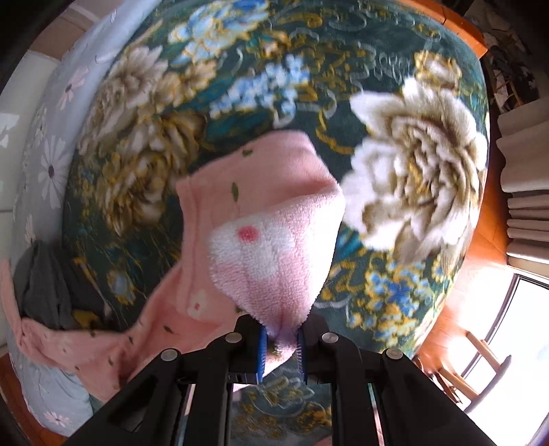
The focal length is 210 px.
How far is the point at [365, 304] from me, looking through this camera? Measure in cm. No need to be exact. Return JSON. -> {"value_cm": 20}
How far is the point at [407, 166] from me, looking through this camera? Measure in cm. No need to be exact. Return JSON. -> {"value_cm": 17}
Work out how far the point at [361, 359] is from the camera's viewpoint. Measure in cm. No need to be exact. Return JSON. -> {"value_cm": 6}
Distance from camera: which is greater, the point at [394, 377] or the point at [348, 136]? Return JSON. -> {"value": "point at [348, 136]"}
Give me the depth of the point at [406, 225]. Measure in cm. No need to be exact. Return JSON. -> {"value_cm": 18}
